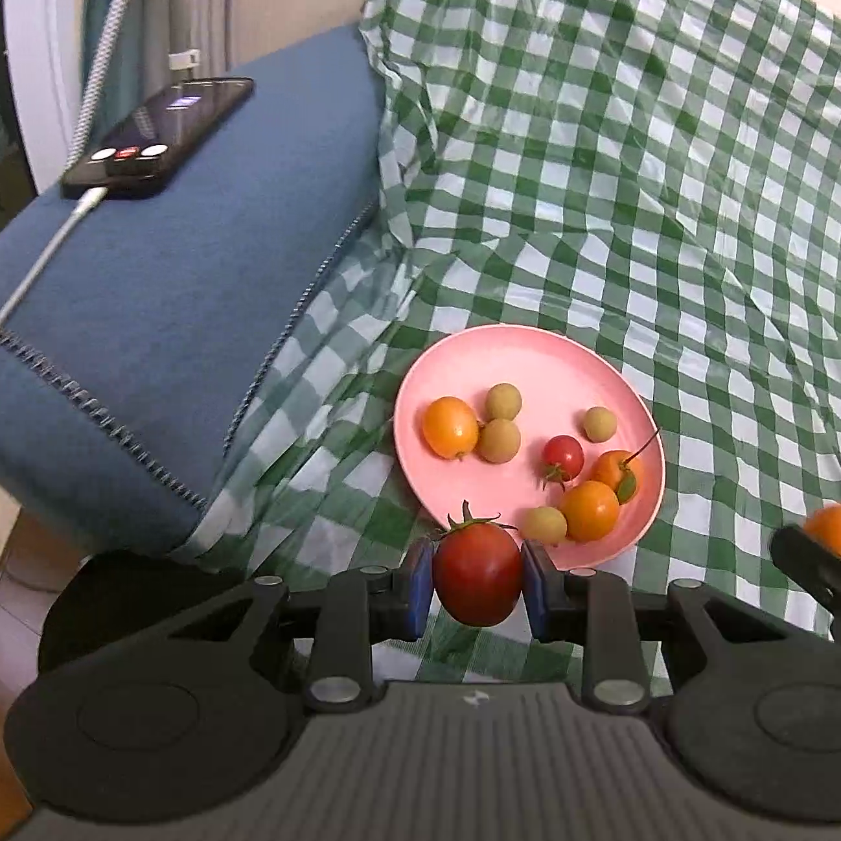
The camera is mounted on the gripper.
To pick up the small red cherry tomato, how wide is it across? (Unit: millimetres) 29 mm
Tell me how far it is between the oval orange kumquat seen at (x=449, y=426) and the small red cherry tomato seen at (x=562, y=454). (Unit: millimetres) 76 mm
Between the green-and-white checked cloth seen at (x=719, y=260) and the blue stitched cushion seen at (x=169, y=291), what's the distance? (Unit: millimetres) 571 mm
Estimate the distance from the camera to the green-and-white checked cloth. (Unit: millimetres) 517 mm
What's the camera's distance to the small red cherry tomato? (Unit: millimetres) 314 mm
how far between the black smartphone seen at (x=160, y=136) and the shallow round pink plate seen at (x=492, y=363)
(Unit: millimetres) 287 mm
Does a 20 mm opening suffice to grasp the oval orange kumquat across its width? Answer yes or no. no
